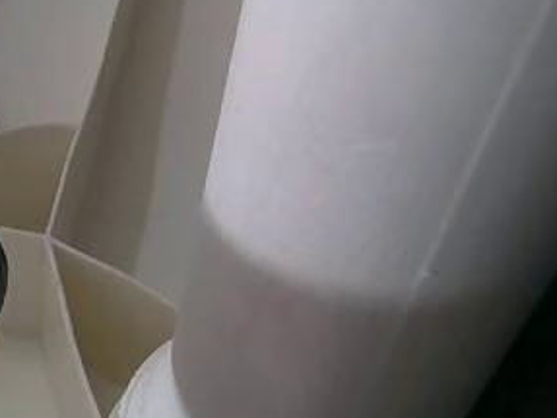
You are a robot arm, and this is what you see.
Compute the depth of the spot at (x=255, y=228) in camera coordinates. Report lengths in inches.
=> 2.6
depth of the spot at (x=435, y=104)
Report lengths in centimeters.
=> 5.6
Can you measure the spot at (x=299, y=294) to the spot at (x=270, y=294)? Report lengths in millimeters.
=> 3
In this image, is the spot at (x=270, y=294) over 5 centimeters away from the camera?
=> Yep.
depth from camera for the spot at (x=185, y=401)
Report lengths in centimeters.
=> 8.3
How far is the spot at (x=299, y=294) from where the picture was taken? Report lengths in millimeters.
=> 65
